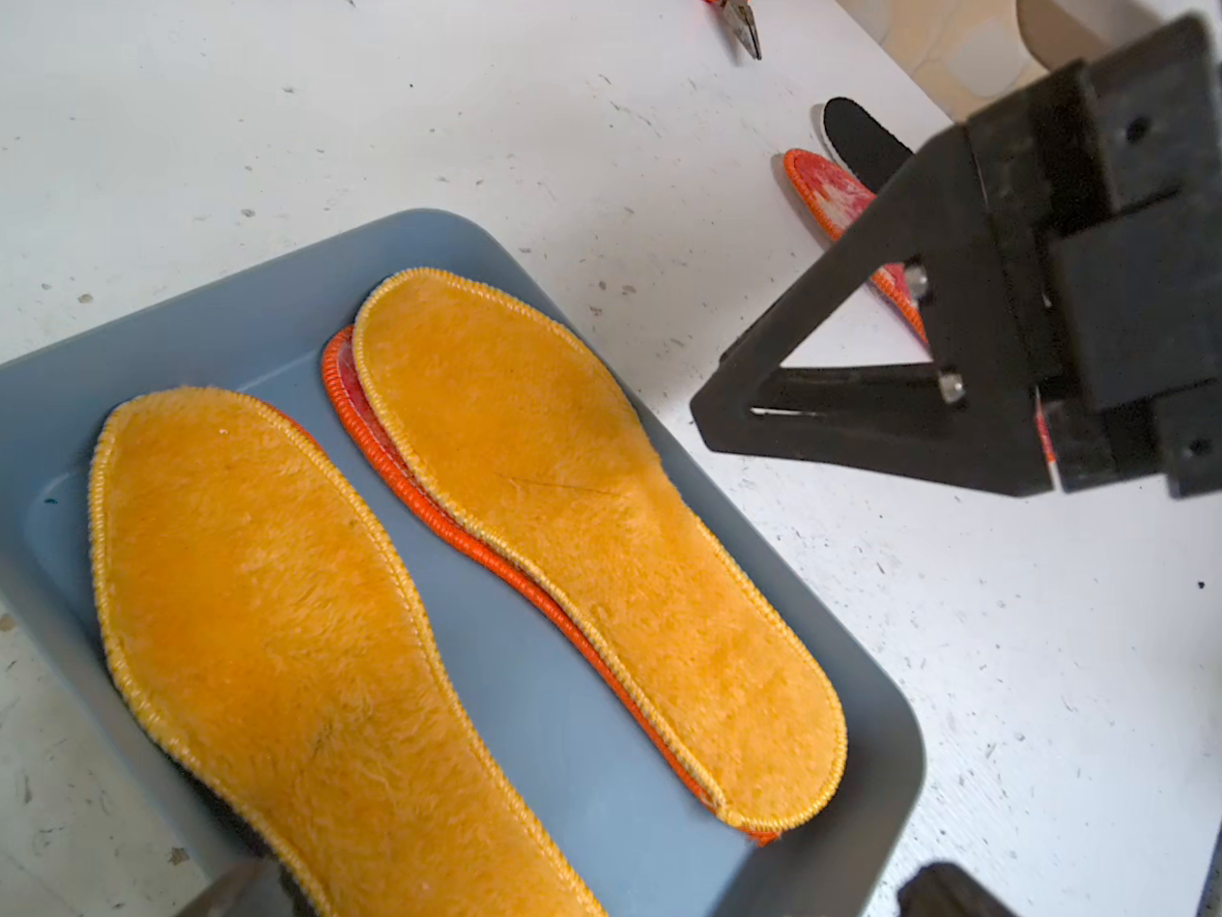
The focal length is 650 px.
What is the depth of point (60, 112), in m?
0.258
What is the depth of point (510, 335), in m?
0.250
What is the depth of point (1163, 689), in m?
0.336
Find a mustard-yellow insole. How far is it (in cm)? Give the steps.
Position in the image: (507, 415)
Edge pixels: (383, 283), (836, 785)
Apparent size = √((836 − 383)² + (785 − 283)²) = 676 px
True size ≈ 23.7 cm
Distance from the camera = focal length × true size / apparent size = 650 × 23.7 / 676 = 22.8 cm
